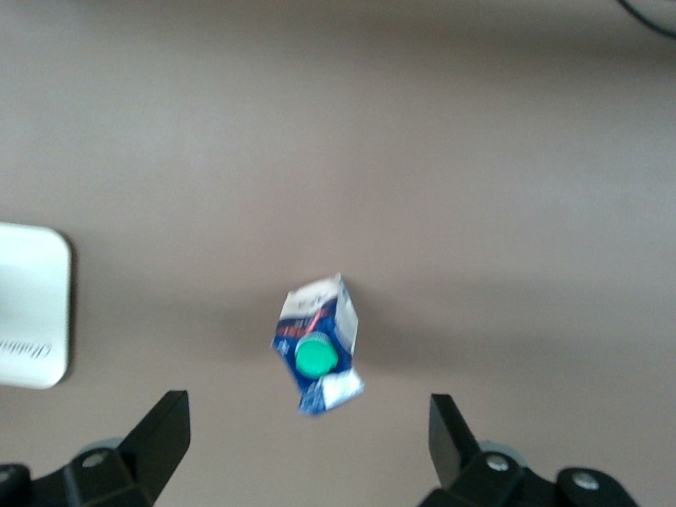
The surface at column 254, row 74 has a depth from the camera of 51 cm.
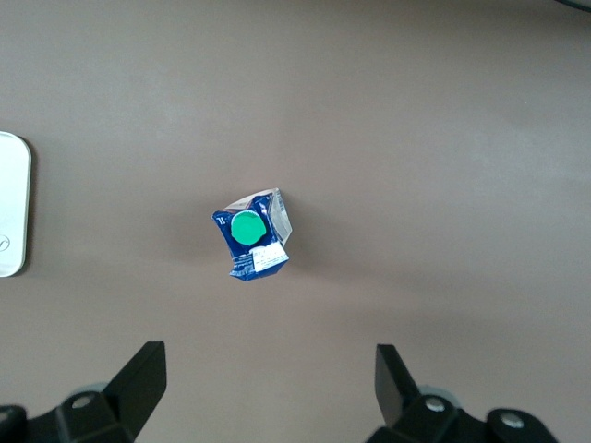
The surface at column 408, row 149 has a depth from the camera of 54 cm.
